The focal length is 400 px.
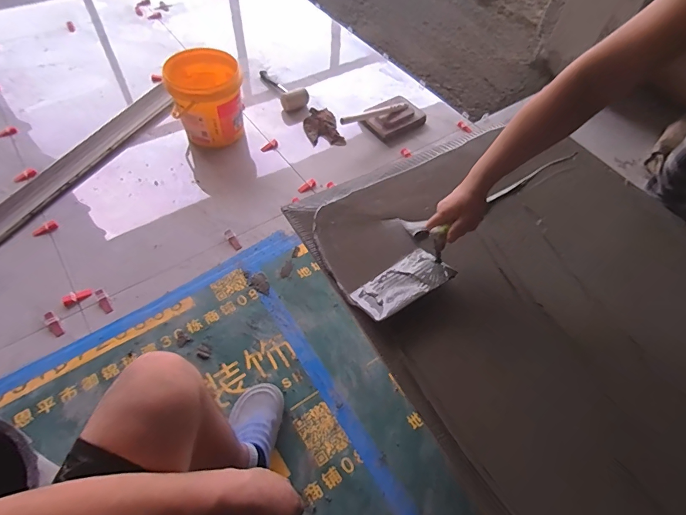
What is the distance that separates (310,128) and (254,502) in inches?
51.02

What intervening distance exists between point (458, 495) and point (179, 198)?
3.690ft

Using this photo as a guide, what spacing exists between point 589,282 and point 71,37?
7.205 ft

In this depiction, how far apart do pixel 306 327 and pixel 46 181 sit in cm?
95.1

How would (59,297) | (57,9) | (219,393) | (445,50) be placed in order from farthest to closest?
(57,9)
(445,50)
(59,297)
(219,393)

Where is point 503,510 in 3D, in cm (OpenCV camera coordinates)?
(21.7, 34.3, 53.8)

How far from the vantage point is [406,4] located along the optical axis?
2129 mm

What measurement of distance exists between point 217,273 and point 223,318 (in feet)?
0.471

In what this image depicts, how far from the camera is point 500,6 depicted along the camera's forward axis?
2.231 meters

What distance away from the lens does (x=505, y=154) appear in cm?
65.7

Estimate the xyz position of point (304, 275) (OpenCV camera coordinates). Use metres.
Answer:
(-0.110, 0.051, 1.132)

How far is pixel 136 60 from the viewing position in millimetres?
1656

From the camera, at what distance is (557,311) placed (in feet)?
2.308

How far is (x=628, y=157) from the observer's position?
1498mm

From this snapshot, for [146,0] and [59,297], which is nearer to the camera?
[59,297]

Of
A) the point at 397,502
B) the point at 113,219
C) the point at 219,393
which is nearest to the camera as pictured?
the point at 397,502

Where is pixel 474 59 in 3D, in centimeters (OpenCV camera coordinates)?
(60.4, -91.0, 182.7)

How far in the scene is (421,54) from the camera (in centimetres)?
186.4

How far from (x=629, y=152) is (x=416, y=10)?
1.288 meters

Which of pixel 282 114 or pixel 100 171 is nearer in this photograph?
pixel 100 171

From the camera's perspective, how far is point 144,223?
122.8 cm

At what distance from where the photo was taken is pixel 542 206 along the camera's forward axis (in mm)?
857

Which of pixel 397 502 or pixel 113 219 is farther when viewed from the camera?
pixel 113 219
